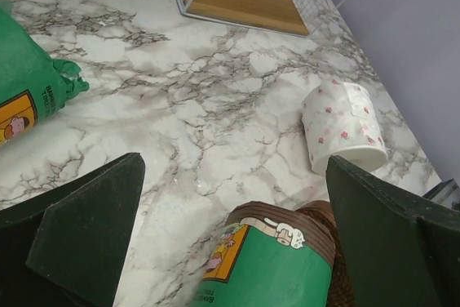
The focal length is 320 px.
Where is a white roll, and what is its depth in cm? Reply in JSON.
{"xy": [338, 118], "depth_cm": 45.7}
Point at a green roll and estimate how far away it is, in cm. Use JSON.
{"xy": [27, 86], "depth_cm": 24.1}
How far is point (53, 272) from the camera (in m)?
0.072
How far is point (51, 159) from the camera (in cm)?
30.3
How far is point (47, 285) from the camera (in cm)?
7.0
